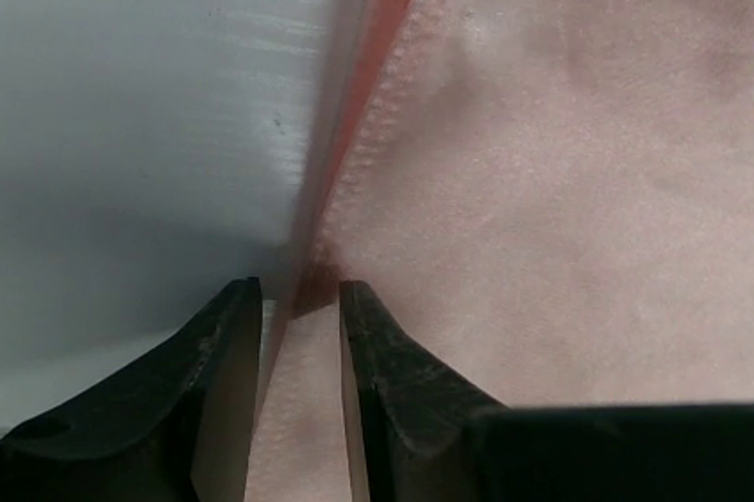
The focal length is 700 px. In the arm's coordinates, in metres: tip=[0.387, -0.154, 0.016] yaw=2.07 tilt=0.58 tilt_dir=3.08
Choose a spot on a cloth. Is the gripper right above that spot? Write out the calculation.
Cloth: at (611, 186)
Going straight down, the gripper lands at: (294, 287)
Gap right in the picture ≈ 0.079 m
Gap up in the picture ≈ 0.014 m
Picture right, in the arm's axes = (cos(yaw), sin(yaw)) = (cos(2.07), sin(2.07)) = (-0.479, 0.878)
Picture up, in the arm's axes = (-sin(yaw), cos(yaw)) = (-0.878, -0.479)
Move = gap right × picture right + gap up × picture up = 0.079 × (-0.479, 0.878) + 0.014 × (-0.878, -0.479) = (-0.050, 0.063) m
New position = tip + move = (0.387, -0.154) + (-0.050, 0.063) = (0.337, -0.091) m
Distance to move = √((-0.050)² + 0.063²) = 0.080 m
Lined up (within 0.02 m)? 0.080 ≥ 0.02, so no
